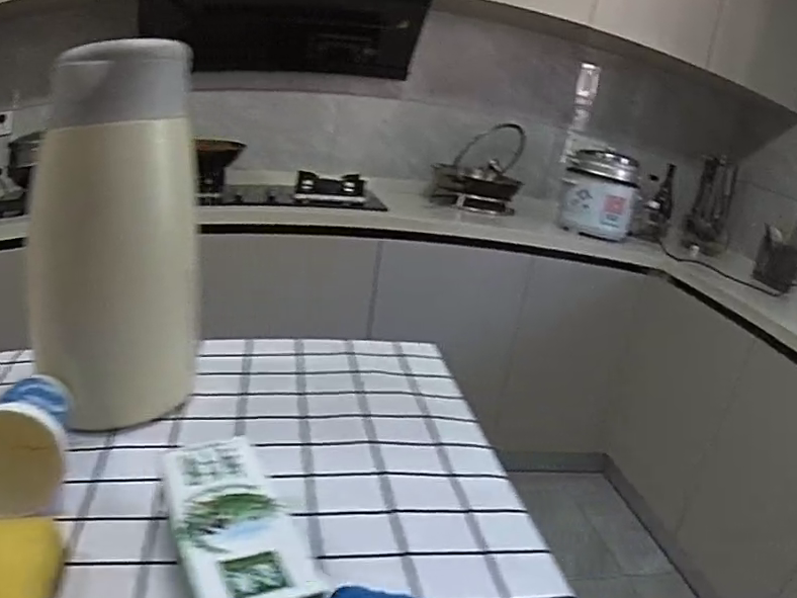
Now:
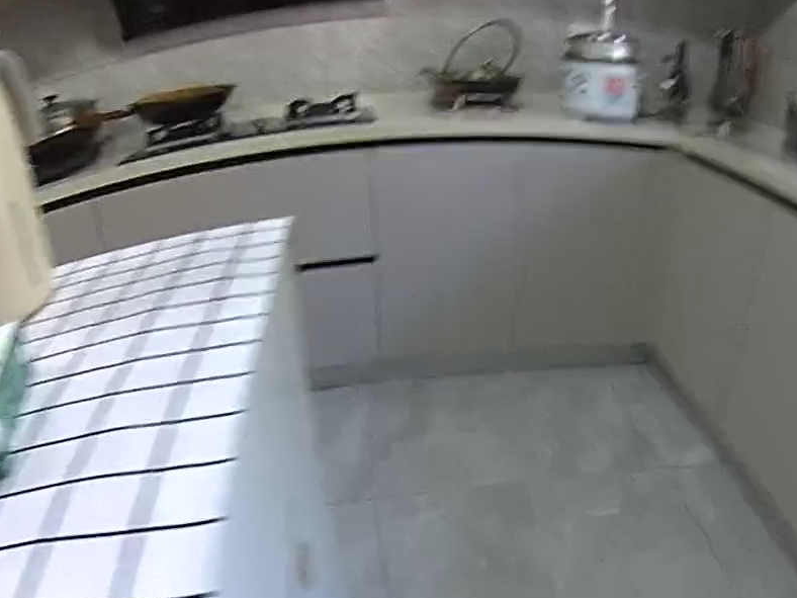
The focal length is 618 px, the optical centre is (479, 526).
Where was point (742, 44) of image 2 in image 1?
[726, 170]
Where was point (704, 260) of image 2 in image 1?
[679, 383]
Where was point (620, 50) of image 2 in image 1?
[623, 170]
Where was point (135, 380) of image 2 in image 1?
[420, 540]
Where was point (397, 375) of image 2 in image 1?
hidden
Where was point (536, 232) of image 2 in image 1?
[522, 340]
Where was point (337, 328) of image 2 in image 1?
hidden
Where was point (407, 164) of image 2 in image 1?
[414, 259]
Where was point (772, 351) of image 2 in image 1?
[741, 476]
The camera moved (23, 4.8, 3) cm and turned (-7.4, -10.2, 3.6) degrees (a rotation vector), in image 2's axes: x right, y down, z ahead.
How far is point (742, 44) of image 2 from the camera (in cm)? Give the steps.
Match in image 1: (726, 170)
Lens distortion: too large to triangulate
Estimated depth ≈ 151.8 cm
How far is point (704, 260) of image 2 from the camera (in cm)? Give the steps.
Match in image 1: (679, 383)
Lens distortion: too large to triangulate
Estimated depth ≈ 148.9 cm
